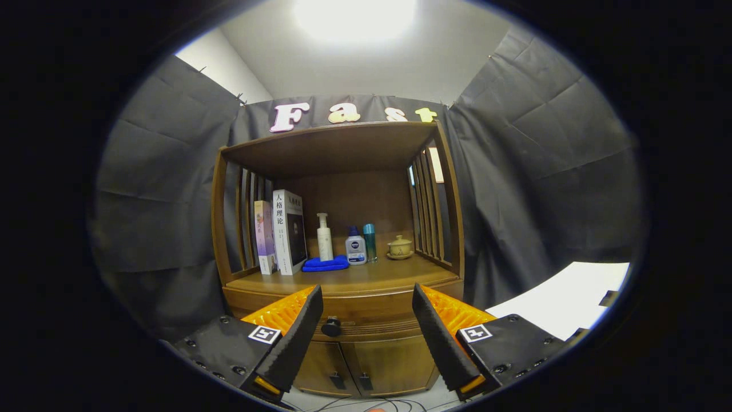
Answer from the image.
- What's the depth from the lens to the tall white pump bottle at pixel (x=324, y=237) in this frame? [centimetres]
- 57.1 centimetres
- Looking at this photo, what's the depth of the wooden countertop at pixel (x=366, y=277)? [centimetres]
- 41.7 centimetres
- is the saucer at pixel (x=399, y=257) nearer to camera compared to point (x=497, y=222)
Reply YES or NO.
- YES
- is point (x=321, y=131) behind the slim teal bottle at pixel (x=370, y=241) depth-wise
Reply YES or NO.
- NO
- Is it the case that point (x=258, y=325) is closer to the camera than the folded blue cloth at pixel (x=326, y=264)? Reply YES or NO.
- YES
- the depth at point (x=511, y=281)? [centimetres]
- 73.0 centimetres
